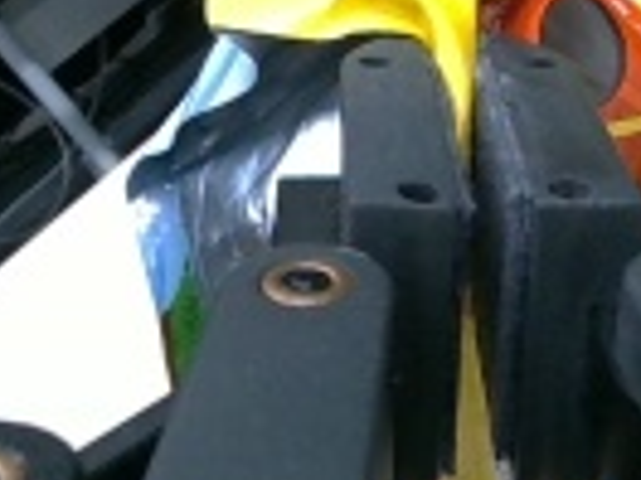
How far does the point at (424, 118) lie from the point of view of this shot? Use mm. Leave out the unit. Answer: 97
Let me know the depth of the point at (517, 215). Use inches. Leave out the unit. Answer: 3.3
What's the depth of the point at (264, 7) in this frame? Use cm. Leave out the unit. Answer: 13.5
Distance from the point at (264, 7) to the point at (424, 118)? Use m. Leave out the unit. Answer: 0.046
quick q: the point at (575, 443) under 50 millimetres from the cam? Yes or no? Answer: No
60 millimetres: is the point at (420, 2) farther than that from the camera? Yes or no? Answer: Yes
